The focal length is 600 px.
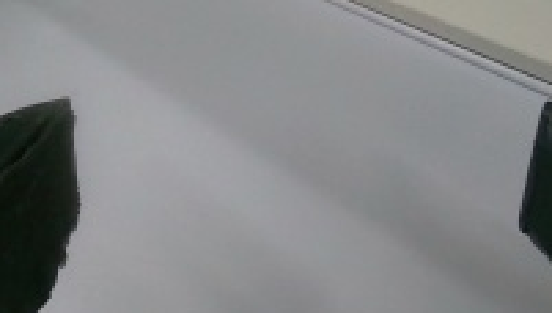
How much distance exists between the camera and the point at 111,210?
224mm

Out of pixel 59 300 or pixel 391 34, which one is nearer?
pixel 59 300

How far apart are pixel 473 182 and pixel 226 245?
0.088m

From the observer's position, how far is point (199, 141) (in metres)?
0.238

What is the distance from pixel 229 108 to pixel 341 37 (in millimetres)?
60

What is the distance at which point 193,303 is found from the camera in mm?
198

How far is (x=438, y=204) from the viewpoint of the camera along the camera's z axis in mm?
208

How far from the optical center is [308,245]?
205 mm

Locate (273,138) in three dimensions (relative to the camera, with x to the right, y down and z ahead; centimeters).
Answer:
(-0.1, -0.7, 23.4)

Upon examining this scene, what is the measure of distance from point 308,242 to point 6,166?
14.3 centimetres

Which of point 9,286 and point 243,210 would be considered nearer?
point 9,286

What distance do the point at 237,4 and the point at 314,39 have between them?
0.157 ft

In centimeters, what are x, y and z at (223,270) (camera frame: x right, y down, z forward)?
(-1.8, 3.8, 20.4)

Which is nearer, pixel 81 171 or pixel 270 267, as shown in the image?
pixel 270 267

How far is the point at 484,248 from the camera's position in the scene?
7.72 inches

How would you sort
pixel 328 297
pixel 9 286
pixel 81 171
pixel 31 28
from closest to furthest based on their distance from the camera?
pixel 9 286 < pixel 328 297 < pixel 81 171 < pixel 31 28

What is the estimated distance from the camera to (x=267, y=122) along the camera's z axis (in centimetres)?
23.9

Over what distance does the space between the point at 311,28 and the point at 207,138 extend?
73mm

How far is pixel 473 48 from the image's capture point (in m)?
0.237

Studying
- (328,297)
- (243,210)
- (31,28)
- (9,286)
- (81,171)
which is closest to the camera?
(9,286)

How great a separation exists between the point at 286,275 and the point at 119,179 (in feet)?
0.258

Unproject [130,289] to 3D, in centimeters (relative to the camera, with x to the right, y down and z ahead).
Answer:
(-5.0, 4.5, 20.4)

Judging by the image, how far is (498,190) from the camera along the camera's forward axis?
8.16 inches
